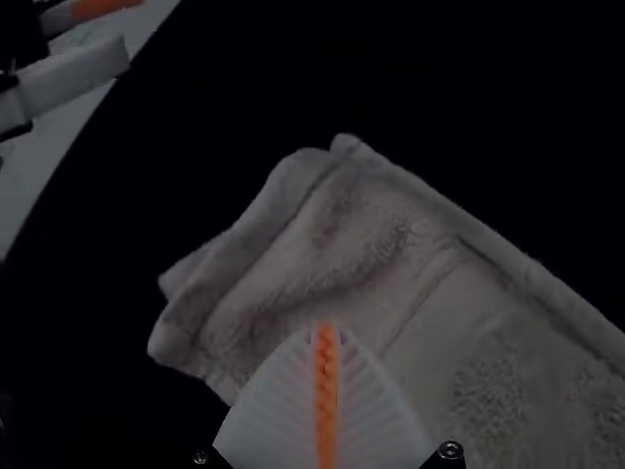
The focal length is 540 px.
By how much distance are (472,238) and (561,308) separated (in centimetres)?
4.6

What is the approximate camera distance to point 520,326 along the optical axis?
17.3 cm

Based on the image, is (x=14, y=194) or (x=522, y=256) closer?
(x=522, y=256)

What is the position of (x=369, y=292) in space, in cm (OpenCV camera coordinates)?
(1.8, 1.7, 20.0)

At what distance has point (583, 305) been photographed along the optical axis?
0.528 ft

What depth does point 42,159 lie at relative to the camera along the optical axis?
1.591ft

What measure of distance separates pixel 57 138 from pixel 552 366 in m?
0.497

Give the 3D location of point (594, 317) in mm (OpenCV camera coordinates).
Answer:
(92, 24, 157)

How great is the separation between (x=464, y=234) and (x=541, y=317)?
0.045 meters

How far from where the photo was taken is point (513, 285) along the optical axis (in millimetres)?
180

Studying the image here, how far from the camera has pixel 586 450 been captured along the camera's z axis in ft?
0.465

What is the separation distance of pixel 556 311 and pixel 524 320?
0.012 meters

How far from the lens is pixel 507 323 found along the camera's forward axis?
6.92 inches

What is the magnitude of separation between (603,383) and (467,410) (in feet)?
0.163

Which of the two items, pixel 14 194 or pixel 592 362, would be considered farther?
pixel 14 194

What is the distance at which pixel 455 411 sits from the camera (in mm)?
173

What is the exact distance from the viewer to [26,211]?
477mm

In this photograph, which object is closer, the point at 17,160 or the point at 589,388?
the point at 589,388

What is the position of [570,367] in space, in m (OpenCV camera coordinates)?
(0.084, 0.041, 0.158)

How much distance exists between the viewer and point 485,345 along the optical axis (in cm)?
17.7
